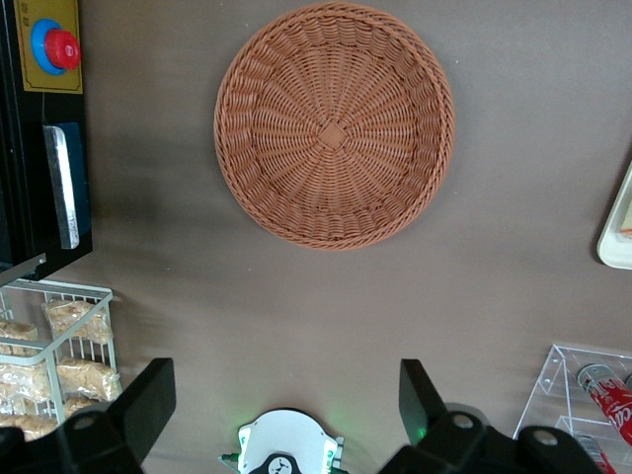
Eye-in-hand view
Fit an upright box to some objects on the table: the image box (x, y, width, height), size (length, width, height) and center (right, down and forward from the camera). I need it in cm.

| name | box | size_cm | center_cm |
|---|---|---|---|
| round brown wicker basket | [214, 3, 240, 247] | [28.3, 28.2, 5.7] | [1.9, -13.0, 49.2] |

